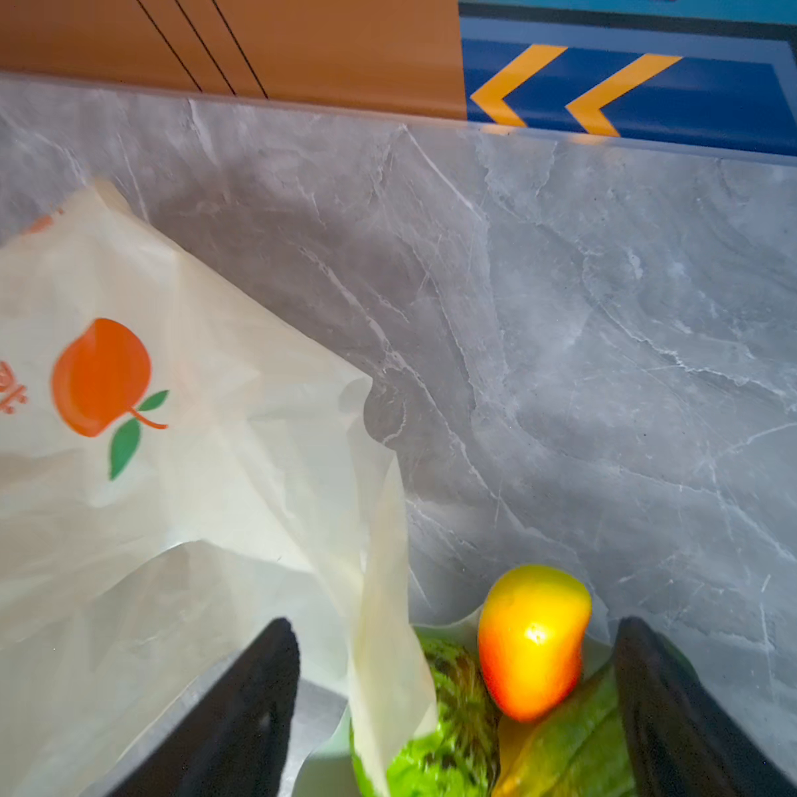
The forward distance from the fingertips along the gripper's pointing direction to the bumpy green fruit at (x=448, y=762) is 37 mm.
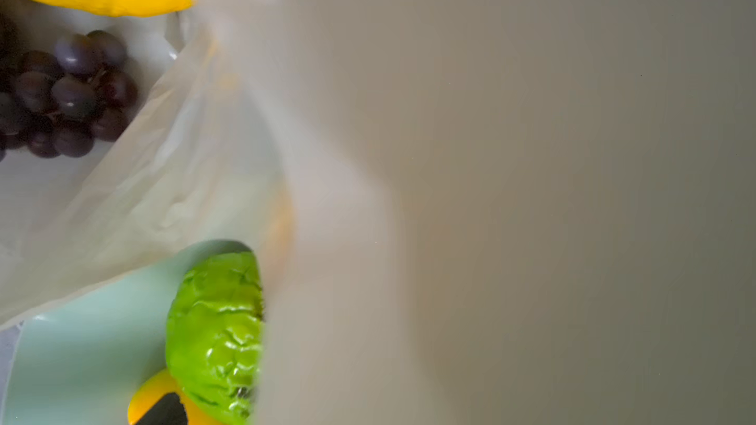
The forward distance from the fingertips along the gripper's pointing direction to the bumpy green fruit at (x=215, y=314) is 44 mm.
